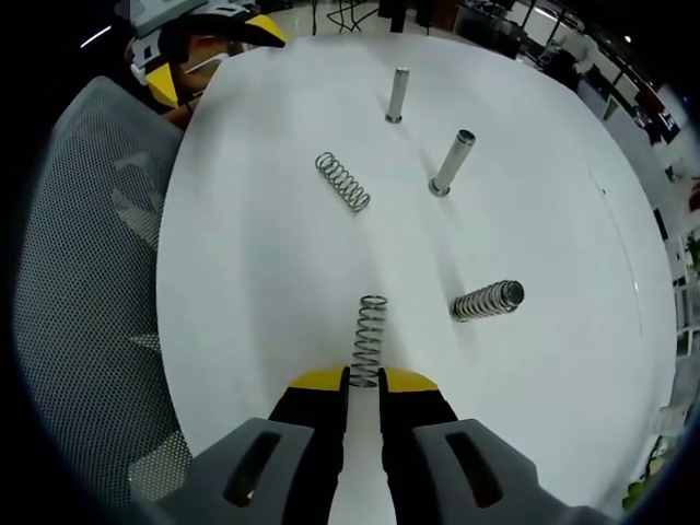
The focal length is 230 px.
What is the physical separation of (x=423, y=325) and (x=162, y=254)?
21.0 cm

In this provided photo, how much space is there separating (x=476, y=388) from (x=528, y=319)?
0.07 meters

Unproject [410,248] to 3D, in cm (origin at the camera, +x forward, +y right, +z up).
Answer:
(15.0, 3.4, 1.2)

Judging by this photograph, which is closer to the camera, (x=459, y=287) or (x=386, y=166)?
(x=459, y=287)

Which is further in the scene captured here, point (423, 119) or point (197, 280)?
point (423, 119)

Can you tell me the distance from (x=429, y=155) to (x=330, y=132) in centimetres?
8.9

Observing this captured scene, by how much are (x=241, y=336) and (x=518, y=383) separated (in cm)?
19.5

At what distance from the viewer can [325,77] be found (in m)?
0.22

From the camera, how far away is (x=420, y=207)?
6.32 inches

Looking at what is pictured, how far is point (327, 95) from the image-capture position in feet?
0.67

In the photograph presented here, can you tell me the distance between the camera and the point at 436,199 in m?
0.16

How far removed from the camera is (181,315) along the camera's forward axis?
0.13 metres

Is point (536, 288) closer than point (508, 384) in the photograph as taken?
No

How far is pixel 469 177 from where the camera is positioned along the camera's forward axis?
0.567 feet

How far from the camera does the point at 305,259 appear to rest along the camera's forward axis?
0.15 meters

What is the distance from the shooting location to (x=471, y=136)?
112mm

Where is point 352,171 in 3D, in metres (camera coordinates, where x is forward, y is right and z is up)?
(0.168, -0.005, 0.074)
